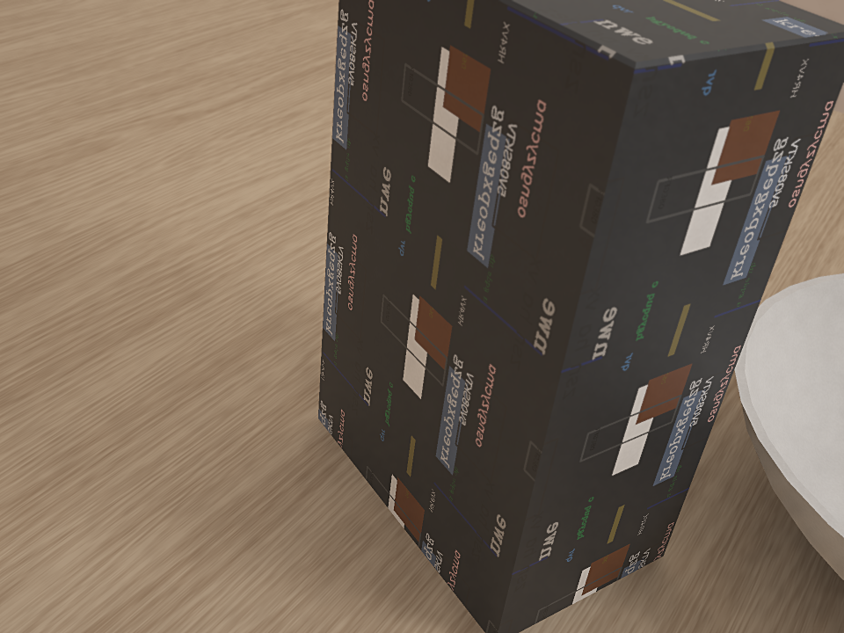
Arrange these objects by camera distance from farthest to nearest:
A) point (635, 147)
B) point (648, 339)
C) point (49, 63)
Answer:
point (49, 63) > point (648, 339) > point (635, 147)

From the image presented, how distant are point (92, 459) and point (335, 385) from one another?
0.076m

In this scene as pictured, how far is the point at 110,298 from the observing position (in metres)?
0.344

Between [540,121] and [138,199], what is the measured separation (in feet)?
0.917

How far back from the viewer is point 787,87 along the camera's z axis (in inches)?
6.86

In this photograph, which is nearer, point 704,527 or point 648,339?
point 648,339

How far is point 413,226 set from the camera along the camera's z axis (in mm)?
219

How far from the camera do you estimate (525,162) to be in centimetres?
17.7

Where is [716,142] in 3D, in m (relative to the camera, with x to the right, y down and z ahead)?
(0.055, -0.033, 0.171)

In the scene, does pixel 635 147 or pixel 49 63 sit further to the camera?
pixel 49 63

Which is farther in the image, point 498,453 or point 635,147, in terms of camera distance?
point 498,453

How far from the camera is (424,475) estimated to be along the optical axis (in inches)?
9.67

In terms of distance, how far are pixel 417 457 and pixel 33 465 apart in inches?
4.60

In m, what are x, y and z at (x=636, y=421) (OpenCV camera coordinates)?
(0.050, 0.024, 0.213)

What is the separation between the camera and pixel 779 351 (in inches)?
11.90

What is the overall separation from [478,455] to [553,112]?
8.9 cm

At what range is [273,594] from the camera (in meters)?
0.242

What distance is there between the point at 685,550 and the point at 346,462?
105 millimetres

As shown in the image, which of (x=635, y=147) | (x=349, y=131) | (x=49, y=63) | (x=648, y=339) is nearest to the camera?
(x=635, y=147)

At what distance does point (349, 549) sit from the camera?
25.7cm

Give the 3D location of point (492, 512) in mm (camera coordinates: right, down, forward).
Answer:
(17, 47, 220)

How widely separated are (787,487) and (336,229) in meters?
0.137

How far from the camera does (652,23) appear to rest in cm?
16.8
